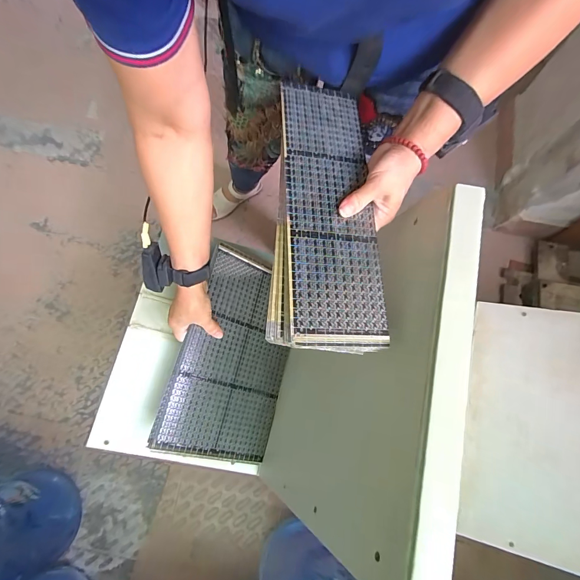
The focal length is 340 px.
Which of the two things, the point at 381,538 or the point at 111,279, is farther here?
the point at 111,279

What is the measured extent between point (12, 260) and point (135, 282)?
65.4 centimetres

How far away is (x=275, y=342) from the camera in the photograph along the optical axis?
34.0cm

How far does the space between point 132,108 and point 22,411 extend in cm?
116.0

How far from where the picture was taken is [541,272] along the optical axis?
117.1cm

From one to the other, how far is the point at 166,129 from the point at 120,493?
3.580 feet

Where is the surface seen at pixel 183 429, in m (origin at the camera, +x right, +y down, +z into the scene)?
(-0.172, 0.224, 0.522)

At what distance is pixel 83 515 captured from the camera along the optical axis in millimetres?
959

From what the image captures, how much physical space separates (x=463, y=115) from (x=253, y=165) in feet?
1.686

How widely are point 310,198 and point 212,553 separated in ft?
3.530

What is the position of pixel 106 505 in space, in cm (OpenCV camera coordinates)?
(-56.0, 65.9, 97.8)

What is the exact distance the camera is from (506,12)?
32.7cm

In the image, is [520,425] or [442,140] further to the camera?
[520,425]

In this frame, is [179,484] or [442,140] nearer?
[442,140]

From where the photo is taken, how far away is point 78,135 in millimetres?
1326

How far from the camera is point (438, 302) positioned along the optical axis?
1.105 feet

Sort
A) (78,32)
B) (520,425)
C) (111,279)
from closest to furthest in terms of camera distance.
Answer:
(520,425)
(111,279)
(78,32)

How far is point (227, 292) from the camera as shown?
0.592 meters

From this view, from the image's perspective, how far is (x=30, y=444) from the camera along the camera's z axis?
3.323 ft

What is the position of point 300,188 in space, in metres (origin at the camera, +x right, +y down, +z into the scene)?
(0.011, -0.115, 0.390)

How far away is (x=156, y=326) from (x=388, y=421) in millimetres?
425

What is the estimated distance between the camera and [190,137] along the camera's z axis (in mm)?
365

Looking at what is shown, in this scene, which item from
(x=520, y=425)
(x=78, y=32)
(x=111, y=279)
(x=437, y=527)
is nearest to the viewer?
(x=437, y=527)
